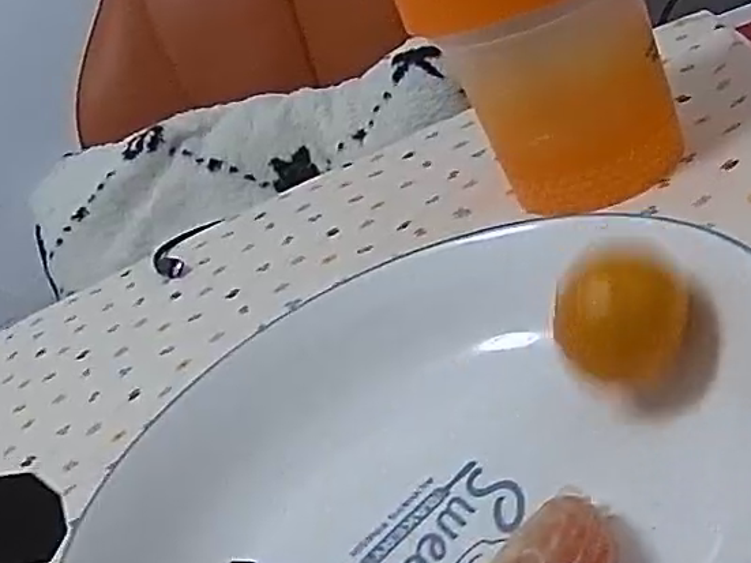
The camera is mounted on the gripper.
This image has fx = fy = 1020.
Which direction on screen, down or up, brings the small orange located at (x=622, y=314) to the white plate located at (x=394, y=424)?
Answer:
down
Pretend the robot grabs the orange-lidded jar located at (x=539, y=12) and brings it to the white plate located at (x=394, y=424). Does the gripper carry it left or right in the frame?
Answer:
left
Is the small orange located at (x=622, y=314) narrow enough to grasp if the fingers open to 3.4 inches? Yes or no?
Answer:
yes
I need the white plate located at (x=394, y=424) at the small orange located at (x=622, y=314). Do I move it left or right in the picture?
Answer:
right
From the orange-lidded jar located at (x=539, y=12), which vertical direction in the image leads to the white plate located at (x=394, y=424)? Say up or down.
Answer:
down
